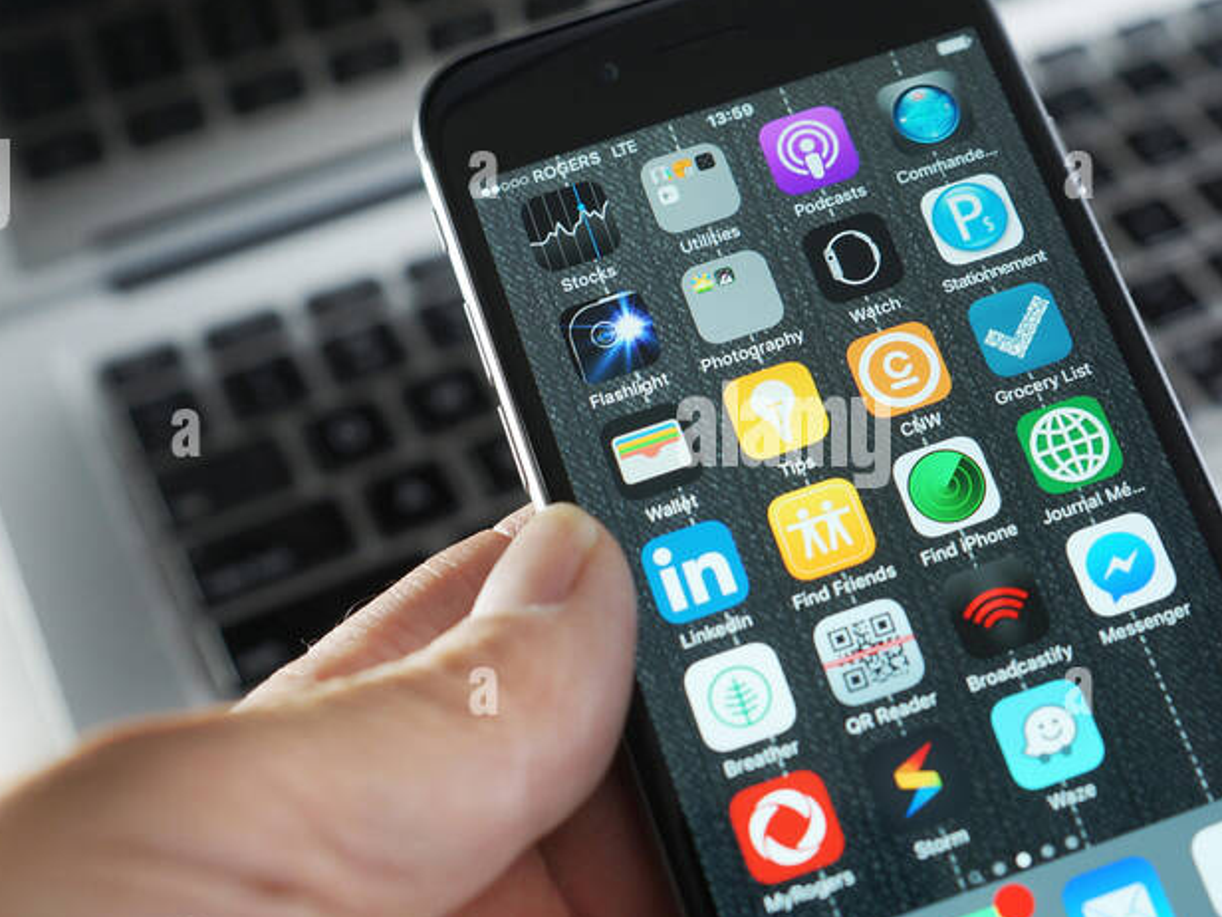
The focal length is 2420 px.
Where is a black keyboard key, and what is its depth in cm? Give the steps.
Pixel: (268, 550)
Edges: (193, 582), (346, 523)
Size in the image = √((346 - 193)² + (582 - 523)²) = 164 px
Physical size ≈ 2.5 cm
Depth = focal length · physical size / size in the image = 2420 · 2.5 / 164 = 36.9 cm
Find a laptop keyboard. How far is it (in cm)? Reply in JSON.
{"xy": [1173, 197], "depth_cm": 40.7}
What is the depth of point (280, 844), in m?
0.276
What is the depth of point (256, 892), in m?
0.274
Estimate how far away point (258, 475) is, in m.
0.377
